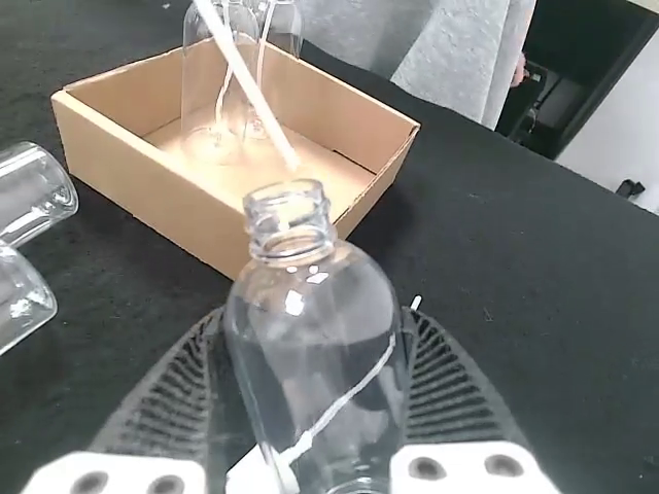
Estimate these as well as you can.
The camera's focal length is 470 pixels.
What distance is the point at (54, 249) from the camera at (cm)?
approx. 23 cm
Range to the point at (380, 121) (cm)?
approx. 30 cm
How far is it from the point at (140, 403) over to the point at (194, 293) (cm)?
approx. 14 cm
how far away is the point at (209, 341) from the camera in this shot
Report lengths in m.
approx. 0.12 m
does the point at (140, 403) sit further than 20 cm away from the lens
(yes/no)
no
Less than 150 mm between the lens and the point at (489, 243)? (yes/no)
no
